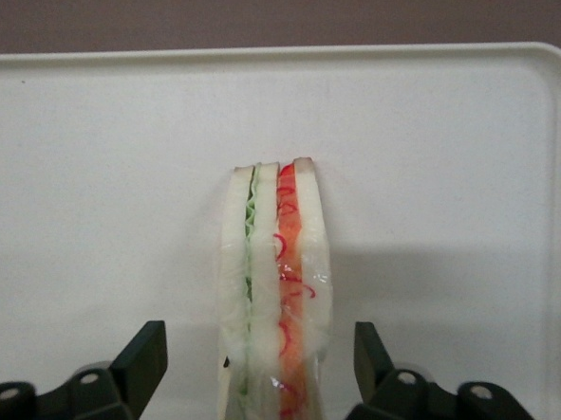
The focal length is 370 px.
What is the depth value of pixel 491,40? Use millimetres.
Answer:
Approx. 213 mm
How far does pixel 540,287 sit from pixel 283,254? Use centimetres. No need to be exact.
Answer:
Approx. 17 cm
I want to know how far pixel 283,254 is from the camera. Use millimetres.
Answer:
Approx. 158 mm
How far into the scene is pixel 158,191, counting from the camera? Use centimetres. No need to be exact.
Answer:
Approx. 22 cm
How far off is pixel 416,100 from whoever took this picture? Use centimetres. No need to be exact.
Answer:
Approx. 21 cm
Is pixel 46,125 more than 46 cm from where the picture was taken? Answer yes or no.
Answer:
No
